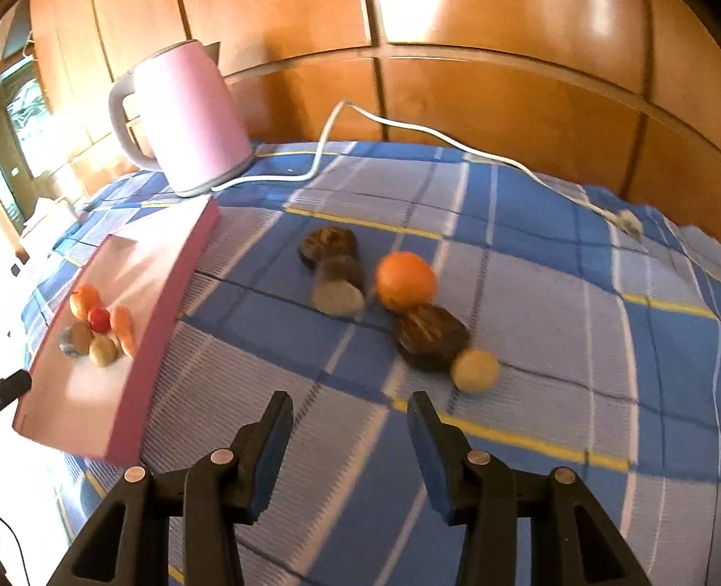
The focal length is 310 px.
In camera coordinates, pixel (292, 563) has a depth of 0.099 meters.
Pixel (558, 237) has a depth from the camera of 0.250 meters.
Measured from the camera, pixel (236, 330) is 0.209 meters away.
